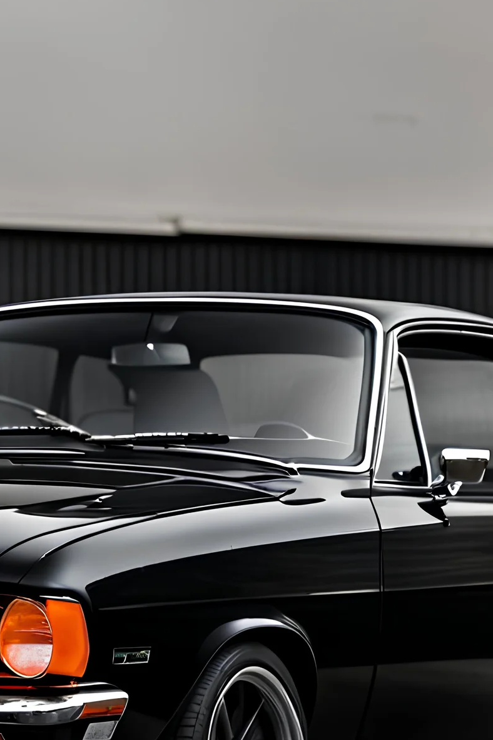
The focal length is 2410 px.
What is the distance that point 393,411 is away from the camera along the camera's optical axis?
705 centimetres

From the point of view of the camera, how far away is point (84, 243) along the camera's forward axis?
12.4 meters

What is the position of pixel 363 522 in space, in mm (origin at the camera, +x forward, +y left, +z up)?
(6590, -316, -413)

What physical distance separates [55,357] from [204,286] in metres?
5.13

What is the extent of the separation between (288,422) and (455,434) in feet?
19.5

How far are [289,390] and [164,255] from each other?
5532 millimetres

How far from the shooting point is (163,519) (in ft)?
19.1

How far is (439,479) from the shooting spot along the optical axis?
7079 mm

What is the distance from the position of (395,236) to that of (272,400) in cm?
588

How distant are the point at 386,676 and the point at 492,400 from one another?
6.31 metres

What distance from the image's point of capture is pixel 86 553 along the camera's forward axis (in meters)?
5.54

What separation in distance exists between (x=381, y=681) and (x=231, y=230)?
615 cm

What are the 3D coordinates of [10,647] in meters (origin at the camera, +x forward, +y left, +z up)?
(5.47, 0.53, -0.63)

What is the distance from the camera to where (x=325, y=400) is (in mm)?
6967

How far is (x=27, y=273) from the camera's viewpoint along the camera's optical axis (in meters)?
12.3

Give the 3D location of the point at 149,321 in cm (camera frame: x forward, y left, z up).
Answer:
(729, 29, 15)

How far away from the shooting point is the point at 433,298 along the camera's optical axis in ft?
42.8

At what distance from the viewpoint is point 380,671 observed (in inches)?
258
